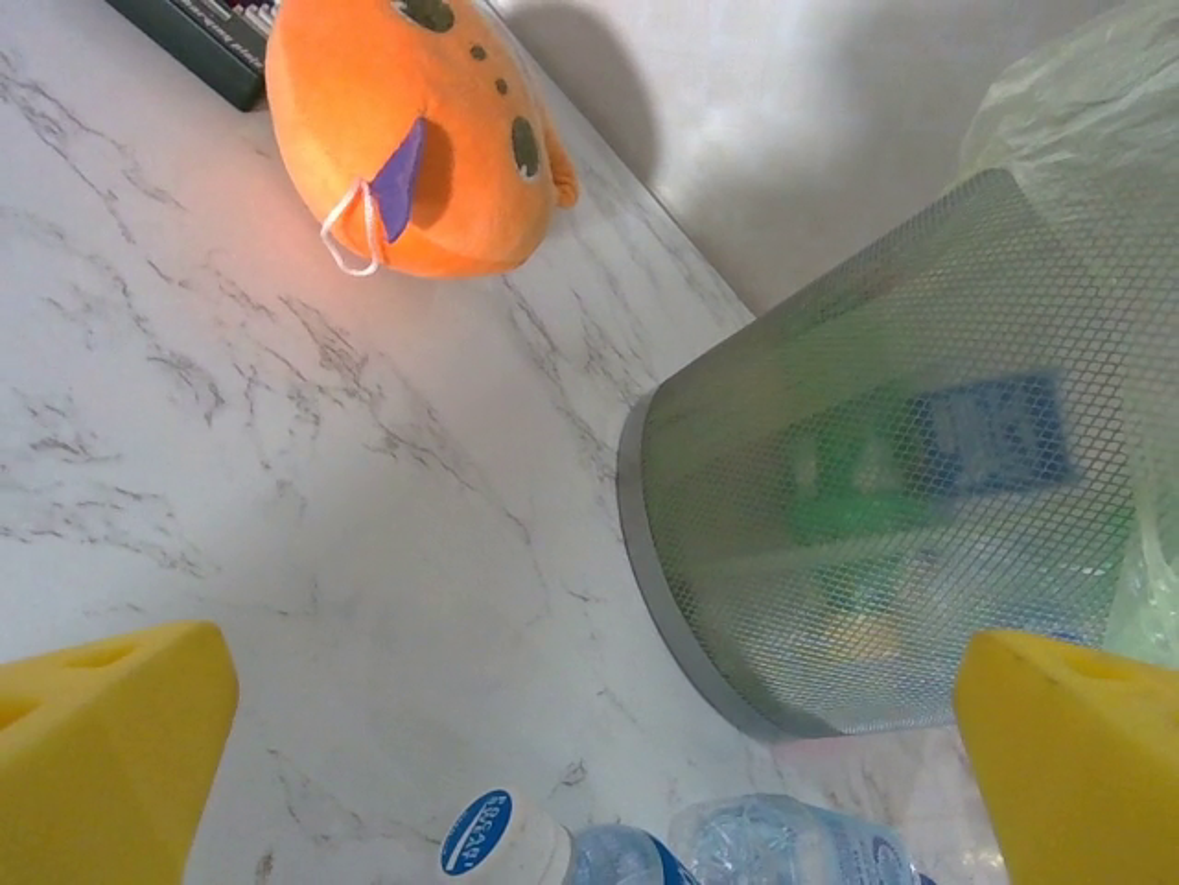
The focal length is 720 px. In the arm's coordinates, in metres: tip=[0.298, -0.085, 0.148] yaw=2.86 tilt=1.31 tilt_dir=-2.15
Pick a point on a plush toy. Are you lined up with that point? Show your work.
Plush toy: pixel (419, 146)
Where the gripper would land if lowered straight down: (167, 800)
Gap right in the picture ≈ -0.020 m, ignoring height (the point only appears right of the landing spot because of the viewpoint)
Gap up in the picture ≈ 0.167 m
Picture right, in the arm's axes = (cos(yaw), sin(yaw)) = (cos(2.86), sin(2.86)) = (-0.961, 0.278)
Picture up, in the arm's axes = (-sin(yaw), cos(yaw)) = (-0.278, -0.961)
Move = gap right * picture right + gap up * picture up = -0.020 * (-0.961, 0.278) + 0.167 * (-0.278, -0.961) = (-0.027, -0.166) m
Goal = tip + move = (0.298, -0.085) + (-0.027, -0.166) = (0.271, -0.251) m
Distance to move = sqrt((-0.027)^2 + (-0.166)^2) = 0.168 m
Lined up (within 0.02 m)? 0.168 >= 0.02, so no
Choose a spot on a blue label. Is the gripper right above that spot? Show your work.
Blue label: pixel (481, 825)
Where the gripper would land if lowered straight down: (167, 800)
Gap right in the picture ≈ 0.069 m
Gap up in the picture ≈ 0.000 m
Picture right, in the arm's axes = (cos(yaw), sin(yaw)) = (cos(2.86), sin(2.86)) = (-0.961, 0.278)
Picture up, in the arm's axes = (-sin(yaw), cos(yaw)) = (-0.278, -0.961)
Move = gap right * picture right + gap up * picture up = 0.069 * (-0.961, 0.278) + 0.000 * (-0.278, -0.961) = (-0.066, 0.019) m
Goal = tip + move = (0.298, -0.085) + (-0.066, 0.019) = (0.232, -0.066) m
Distance to move = sqrt((-0.066)^2 + 0.019^2) = 0.069 m
Lined up (within 0.02 m)? 0.069 >= 0.02, so no
